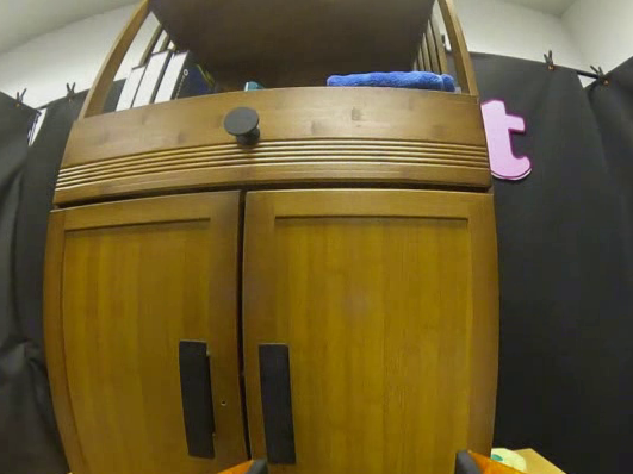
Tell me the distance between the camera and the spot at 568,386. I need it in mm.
854 mm.

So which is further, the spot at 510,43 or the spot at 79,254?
The spot at 510,43.

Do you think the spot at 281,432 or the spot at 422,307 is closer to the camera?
The spot at 281,432.

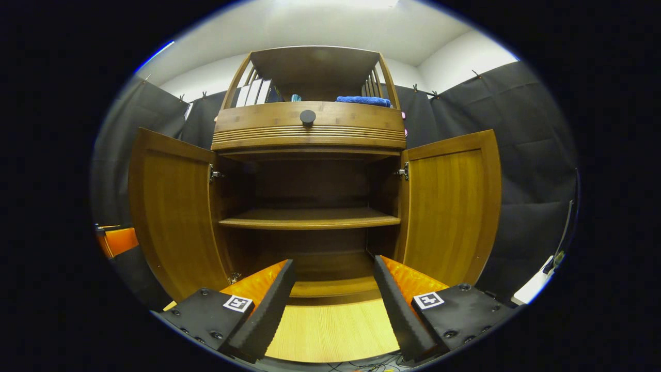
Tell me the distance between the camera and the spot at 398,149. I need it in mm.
456 mm.

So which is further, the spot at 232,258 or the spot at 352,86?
The spot at 352,86.

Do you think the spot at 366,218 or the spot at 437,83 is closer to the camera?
The spot at 366,218.

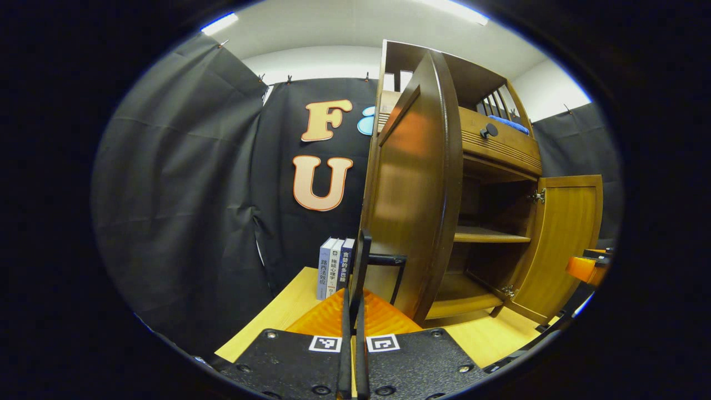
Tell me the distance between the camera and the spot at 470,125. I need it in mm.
329 mm.

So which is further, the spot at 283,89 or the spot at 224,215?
The spot at 283,89.

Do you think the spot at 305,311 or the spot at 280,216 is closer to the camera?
The spot at 305,311.

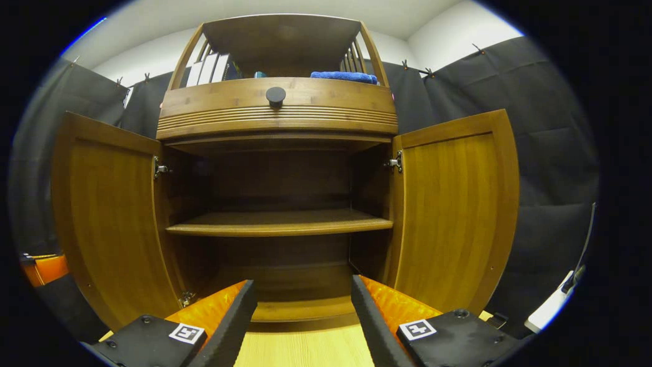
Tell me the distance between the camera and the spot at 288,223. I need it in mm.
475 mm.

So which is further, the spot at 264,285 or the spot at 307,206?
The spot at 307,206.

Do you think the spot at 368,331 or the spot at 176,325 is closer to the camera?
The spot at 176,325.

